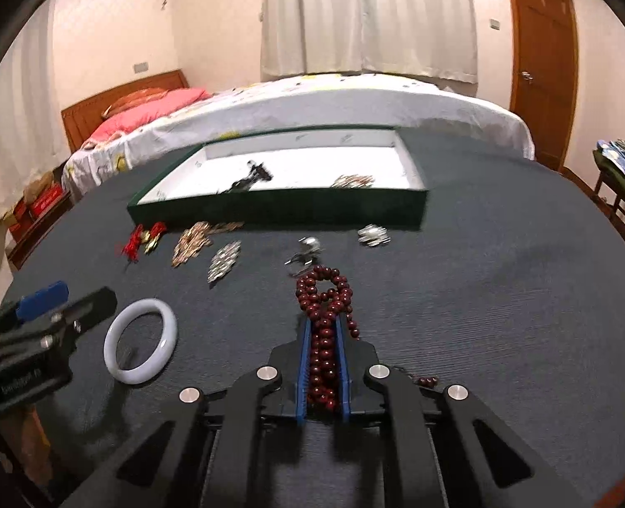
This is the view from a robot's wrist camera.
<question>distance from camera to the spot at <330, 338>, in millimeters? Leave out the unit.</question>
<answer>105</answer>
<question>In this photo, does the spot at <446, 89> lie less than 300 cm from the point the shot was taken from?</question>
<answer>yes</answer>
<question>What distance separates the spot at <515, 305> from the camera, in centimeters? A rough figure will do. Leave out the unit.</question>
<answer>13</answer>
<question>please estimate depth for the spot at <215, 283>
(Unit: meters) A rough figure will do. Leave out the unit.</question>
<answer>0.18</answer>
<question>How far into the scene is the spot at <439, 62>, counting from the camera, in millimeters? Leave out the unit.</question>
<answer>1283</answer>
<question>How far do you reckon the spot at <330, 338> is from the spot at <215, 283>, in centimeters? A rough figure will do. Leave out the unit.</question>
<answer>11</answer>
